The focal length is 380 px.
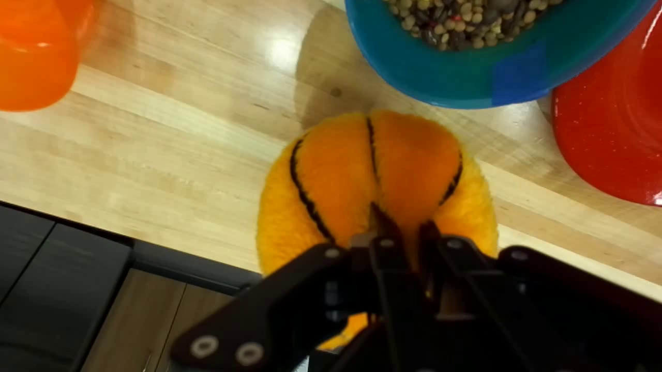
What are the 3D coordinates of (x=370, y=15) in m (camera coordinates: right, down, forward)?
(0.017, -0.078, 0.173)

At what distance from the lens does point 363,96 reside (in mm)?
247

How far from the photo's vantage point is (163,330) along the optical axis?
85.77 inches

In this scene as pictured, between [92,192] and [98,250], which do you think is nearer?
[92,192]

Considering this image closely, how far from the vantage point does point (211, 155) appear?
0.297 m

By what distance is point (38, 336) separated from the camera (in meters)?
1.859

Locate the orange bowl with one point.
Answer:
[35,72]

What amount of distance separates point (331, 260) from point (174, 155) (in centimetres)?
22.9

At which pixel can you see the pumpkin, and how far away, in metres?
(341, 170), 0.159 metres

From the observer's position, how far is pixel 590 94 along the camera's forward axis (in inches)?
8.67

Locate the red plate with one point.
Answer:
(616, 144)

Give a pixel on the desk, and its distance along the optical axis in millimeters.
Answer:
(181, 155), 299 millimeters

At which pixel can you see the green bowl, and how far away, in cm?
(449, 77), 19.0 cm

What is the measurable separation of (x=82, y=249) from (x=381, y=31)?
2.454 meters

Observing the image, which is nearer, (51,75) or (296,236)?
(296,236)

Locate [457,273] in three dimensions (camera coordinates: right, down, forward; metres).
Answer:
(0.036, 0.024, 0.107)

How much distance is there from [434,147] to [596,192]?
0.210 meters

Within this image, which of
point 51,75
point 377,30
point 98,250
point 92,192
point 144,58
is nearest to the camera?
point 377,30

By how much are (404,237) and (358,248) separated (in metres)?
0.021

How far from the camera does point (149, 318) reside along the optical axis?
2.186 m

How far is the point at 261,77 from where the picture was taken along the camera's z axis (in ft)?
0.793

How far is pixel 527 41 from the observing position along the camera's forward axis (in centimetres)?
18.9
